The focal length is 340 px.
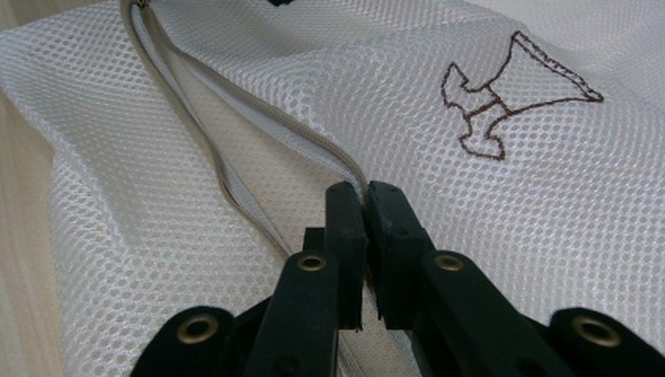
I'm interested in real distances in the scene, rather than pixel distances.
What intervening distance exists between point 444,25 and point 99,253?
174 mm

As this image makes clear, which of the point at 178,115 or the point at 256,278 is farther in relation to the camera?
the point at 178,115

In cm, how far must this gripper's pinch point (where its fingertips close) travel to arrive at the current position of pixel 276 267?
4.2

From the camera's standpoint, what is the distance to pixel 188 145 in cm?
15.7

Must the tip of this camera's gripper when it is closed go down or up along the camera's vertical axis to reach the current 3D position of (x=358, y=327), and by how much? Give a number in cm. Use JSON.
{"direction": "down", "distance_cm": 2.6}

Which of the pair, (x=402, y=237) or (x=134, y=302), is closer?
(x=402, y=237)

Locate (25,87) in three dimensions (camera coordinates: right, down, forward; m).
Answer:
(-0.146, -0.048, 0.161)

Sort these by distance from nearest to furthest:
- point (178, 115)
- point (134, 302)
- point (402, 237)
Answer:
1. point (402, 237)
2. point (134, 302)
3. point (178, 115)

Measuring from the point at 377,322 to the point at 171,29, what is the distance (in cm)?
18.0

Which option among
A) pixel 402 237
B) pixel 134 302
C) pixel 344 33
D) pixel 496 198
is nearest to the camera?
pixel 402 237

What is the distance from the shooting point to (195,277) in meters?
0.126

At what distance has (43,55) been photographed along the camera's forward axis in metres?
0.173

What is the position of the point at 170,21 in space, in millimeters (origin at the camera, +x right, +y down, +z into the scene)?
(-89, -92, 187)

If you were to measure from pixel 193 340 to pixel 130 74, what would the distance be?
0.165 meters

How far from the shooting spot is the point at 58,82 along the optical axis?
0.169 metres

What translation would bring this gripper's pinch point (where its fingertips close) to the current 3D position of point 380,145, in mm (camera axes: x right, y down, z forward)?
(9, -22, 15)

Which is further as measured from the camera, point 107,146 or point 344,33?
point 344,33

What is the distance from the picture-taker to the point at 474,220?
0.137 meters

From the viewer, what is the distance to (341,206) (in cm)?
9.2

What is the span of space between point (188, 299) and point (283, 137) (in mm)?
69

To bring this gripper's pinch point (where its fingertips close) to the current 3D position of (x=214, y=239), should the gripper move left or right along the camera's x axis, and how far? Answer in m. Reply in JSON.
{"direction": "left", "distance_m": 0.055}

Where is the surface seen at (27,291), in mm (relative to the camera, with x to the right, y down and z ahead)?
(-116, 39, 129)

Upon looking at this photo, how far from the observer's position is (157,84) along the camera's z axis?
0.567 ft

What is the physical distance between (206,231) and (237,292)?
28mm

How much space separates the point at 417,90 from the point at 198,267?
0.367ft

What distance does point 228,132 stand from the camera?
0.543 feet

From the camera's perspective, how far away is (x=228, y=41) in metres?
0.192
